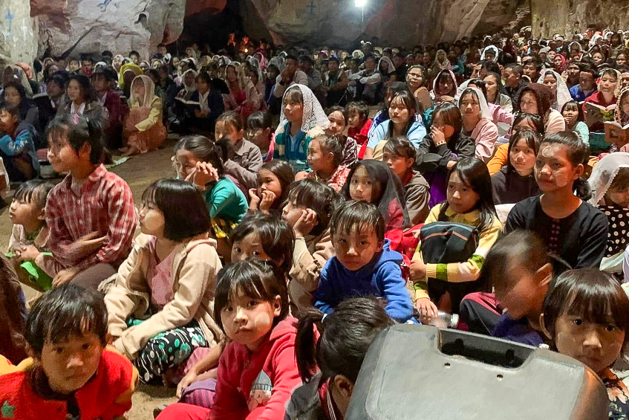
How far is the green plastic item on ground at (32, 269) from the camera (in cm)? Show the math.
Edge pixels: (8, 253), (48, 290)
Physical size ~ 29.4 cm
Size in pixels = sqrt((48 - 8)**2 + (290 - 253)**2) = 54 px
Focal length ~ 610 px
Depth = focal length * physical size / size in pixels = 610 * 29.4 / 54 = 332.1 cm
